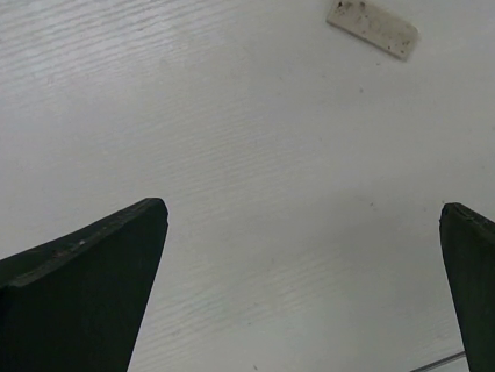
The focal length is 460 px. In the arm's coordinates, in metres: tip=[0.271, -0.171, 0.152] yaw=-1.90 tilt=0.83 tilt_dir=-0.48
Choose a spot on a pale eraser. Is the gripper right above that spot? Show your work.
Pale eraser: at (353, 14)
Where the gripper would land: (274, 170)
Error right in the image ≈ 0.046 m
Error up in the image ≈ 0.095 m
Image right, in the arm's axes = (cos(yaw), sin(yaw)) = (cos(-1.90), sin(-1.90)) = (-0.323, -0.946)
Image up, in the arm's axes = (-sin(yaw), cos(yaw)) = (0.946, -0.323)
Move = error right * image right + error up * image up = 0.046 * (-0.323, -0.946) + 0.095 * (0.946, -0.323) = (0.075, -0.074) m
Target = tip + move = (0.271, -0.171) + (0.075, -0.074) = (0.346, -0.245) m
Length of the move = sqrt(0.075^2 + (-0.074)^2) = 0.105 m
Lined up (within 0.02 m)? 0.105 >= 0.02, so no
